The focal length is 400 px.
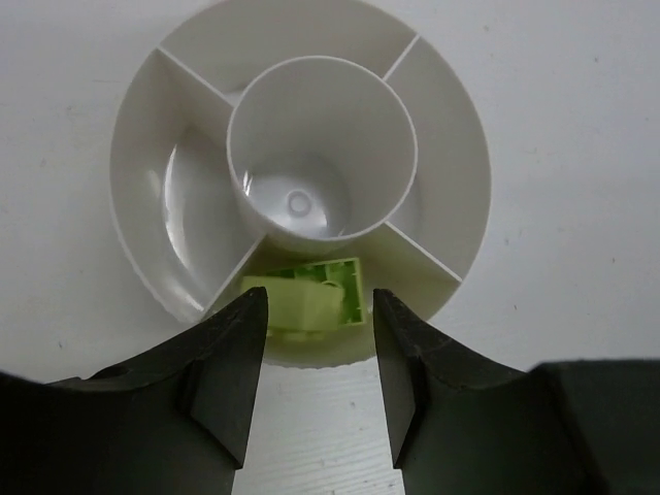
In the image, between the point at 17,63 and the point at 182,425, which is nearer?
the point at 182,425

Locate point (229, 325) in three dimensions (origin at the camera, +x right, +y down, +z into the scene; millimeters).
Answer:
(-27, 19, 104)

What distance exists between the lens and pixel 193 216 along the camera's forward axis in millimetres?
220

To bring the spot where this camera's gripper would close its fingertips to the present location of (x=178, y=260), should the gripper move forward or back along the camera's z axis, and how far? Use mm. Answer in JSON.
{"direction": "forward", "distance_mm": 62}

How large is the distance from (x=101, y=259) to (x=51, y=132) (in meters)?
0.077

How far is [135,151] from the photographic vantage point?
0.157 m

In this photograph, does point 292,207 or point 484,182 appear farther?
point 292,207

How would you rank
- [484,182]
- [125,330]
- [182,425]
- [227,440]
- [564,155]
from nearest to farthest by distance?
[182,425]
[227,440]
[484,182]
[125,330]
[564,155]

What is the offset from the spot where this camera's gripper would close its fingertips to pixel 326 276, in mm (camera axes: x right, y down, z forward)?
(3, -6, 19)

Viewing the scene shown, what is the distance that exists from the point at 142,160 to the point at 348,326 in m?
0.110

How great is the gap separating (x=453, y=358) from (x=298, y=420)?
6.82 inches

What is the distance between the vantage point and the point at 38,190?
21.9 centimetres

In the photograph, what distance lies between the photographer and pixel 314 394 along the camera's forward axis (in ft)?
0.770

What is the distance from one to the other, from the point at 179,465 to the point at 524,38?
337 millimetres

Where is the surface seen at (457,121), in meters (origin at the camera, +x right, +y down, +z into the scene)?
(0.054, -0.057, 0.174)

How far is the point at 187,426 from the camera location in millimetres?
72

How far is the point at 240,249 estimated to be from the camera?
0.728ft

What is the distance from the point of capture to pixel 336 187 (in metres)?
0.217

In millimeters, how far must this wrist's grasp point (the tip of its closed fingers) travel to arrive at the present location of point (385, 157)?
62

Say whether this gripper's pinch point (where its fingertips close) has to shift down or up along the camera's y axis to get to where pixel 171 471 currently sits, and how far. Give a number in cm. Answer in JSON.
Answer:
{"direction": "down", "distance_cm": 2.2}

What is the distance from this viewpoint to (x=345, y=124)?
0.166m

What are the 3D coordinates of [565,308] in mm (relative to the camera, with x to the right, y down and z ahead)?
(158, 38, 272)

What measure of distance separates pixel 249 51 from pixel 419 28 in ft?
0.483

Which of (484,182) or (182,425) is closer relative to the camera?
(182,425)

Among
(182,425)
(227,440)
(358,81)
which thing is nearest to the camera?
(182,425)

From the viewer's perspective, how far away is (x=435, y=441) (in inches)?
2.50

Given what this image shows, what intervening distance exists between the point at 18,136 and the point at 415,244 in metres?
0.224
